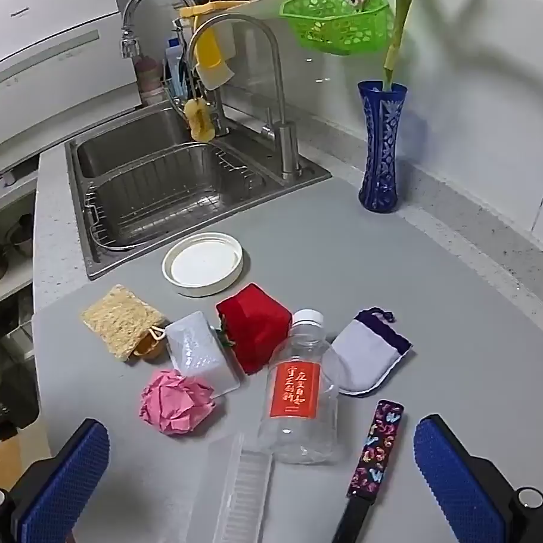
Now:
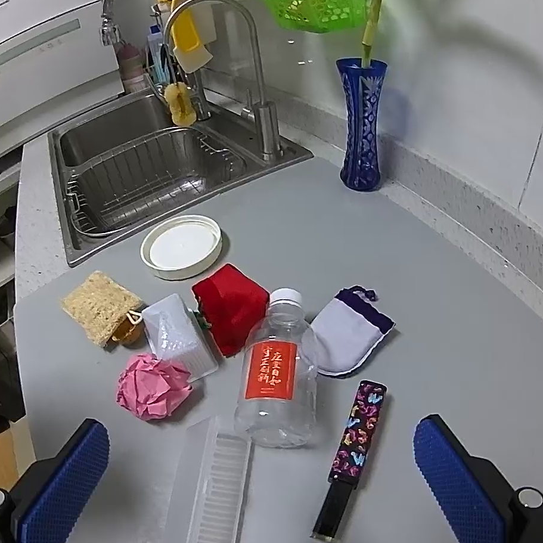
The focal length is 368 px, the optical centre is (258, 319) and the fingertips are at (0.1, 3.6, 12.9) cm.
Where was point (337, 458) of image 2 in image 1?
[356, 474]
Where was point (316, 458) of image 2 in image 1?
[335, 474]
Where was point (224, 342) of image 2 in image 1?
[246, 360]
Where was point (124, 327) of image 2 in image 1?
[146, 342]
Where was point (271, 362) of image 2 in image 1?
[295, 381]
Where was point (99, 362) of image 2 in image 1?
[122, 376]
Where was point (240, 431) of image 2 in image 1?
[262, 447]
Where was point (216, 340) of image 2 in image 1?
[238, 358]
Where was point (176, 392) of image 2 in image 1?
[199, 408]
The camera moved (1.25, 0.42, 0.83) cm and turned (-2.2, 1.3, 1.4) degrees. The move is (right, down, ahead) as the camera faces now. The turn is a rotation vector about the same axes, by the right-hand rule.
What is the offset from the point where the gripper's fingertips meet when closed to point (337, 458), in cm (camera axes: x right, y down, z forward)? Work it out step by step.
Match in image 1: (356, 474)
Lens distortion: too large to triangulate
Depth: about 24.4 cm
Right of the camera: about 5.6 cm
Down from the camera: about 9.8 cm
Offset = (right, down, depth) - fingertips = (5.6, 9.8, 24.4) - (0.1, 3.6, 12.9) = (5.5, 6.2, 11.5) cm
Would the fingertips close on that exact spot? no
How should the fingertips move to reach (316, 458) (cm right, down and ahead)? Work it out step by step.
Match in image 1: (335, 474)
Lens distortion: too large to triangulate
Depth: about 26.6 cm
Right of the camera: about 4.4 cm
Down from the camera: about 10.6 cm
Offset = (right, down, depth) - fingertips = (4.4, 10.6, 26.6) - (0.1, 3.6, 12.9) = (4.3, 7.0, 13.7) cm
Would the fingertips close on that exact spot? no
